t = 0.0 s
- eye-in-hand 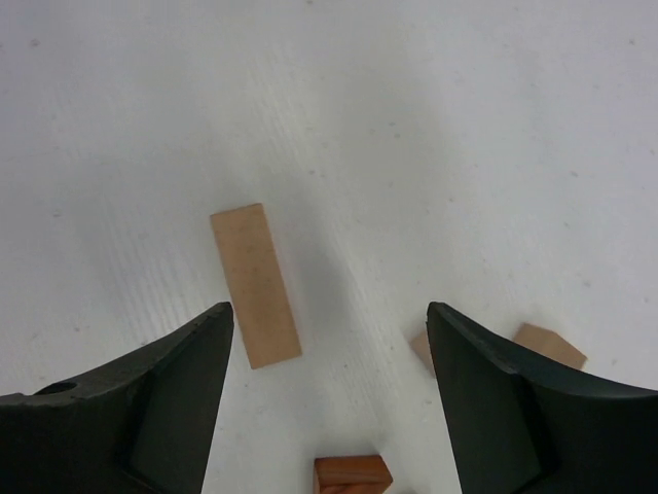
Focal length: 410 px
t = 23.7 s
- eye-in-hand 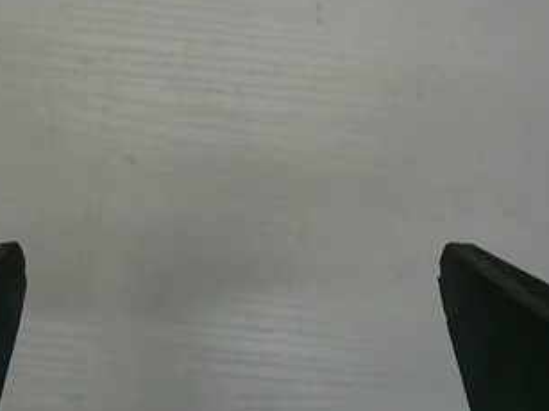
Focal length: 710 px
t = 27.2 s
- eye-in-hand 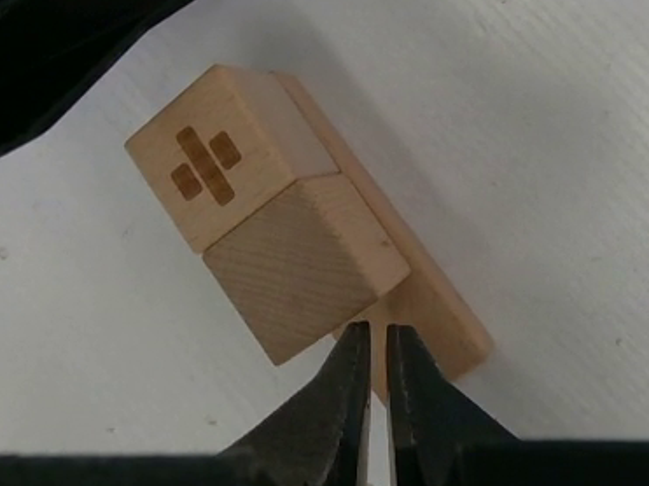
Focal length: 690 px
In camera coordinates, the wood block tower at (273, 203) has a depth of 144 millimeters.
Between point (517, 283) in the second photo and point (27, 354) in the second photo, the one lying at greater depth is point (27, 354) in the second photo.
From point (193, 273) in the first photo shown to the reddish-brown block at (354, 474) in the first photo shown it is 143 millimeters.
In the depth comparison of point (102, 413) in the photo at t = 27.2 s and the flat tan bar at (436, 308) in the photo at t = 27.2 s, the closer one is the flat tan bar at (436, 308) in the photo at t = 27.2 s.
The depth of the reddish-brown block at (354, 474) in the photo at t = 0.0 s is 222 millimeters.
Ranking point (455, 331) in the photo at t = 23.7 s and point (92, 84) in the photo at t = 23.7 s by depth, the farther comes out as point (92, 84) in the photo at t = 23.7 s.
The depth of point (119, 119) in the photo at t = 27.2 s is 203 millimeters.
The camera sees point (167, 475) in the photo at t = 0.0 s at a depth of 88 millimeters.
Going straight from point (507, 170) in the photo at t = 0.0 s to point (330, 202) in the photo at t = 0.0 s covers 115 millimeters.
